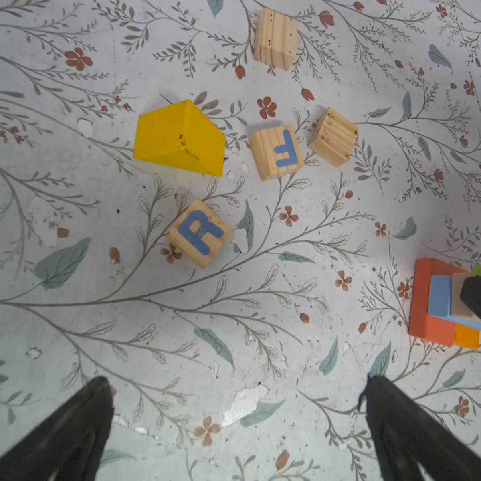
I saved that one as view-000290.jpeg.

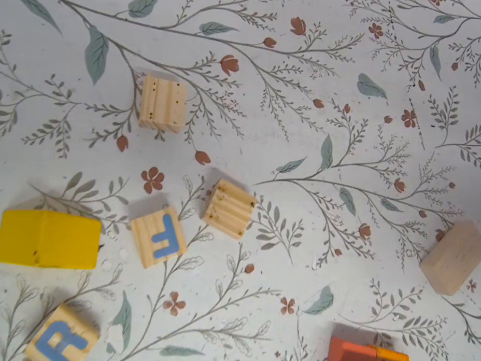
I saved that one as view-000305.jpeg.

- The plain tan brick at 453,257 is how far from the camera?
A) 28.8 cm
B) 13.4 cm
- A)
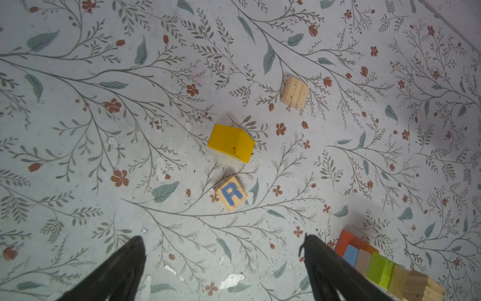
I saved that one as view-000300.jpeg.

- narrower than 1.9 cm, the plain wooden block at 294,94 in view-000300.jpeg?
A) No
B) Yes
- A)
